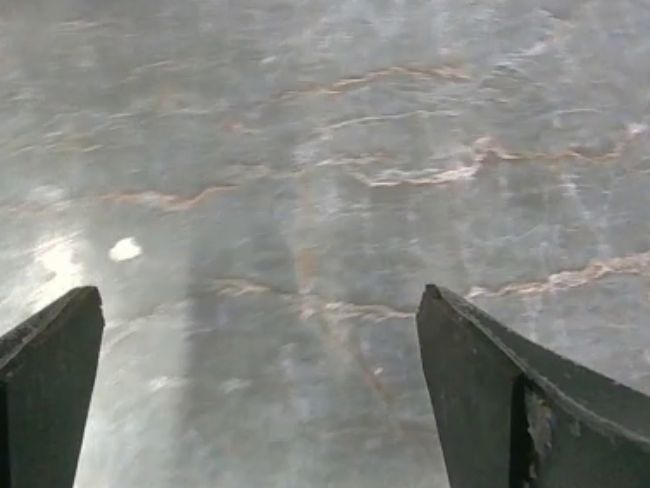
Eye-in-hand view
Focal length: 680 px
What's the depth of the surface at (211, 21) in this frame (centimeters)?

It's roughly 20.1 centimeters from the lens.

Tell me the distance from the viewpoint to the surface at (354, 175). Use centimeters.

Roughly 20.2 centimeters from the viewpoint.

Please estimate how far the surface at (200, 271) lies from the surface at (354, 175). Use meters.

Estimated: 0.054 meters.

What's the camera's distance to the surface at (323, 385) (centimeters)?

19.9 centimeters.

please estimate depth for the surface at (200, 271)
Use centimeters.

Roughly 19.8 centimeters.

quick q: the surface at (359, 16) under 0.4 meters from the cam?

Yes.

